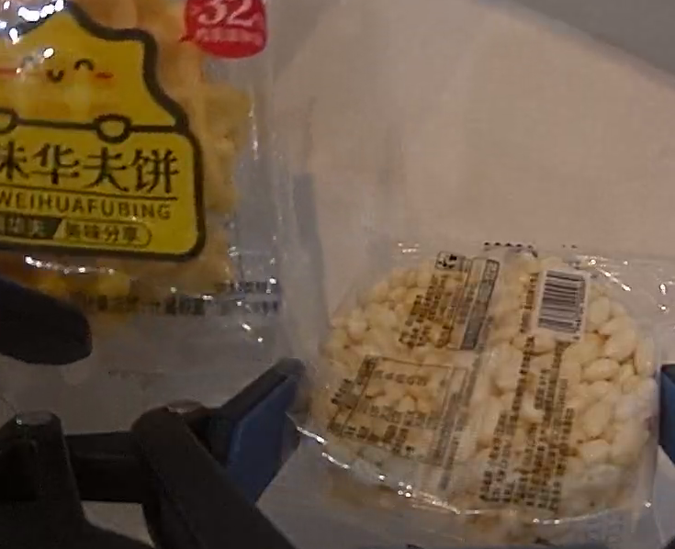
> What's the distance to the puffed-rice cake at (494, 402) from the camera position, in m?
0.124 m
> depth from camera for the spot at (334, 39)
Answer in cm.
22.7 cm
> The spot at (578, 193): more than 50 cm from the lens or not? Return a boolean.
false
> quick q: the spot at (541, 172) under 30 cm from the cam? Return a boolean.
true
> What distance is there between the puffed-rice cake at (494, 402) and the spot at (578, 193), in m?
0.104 m
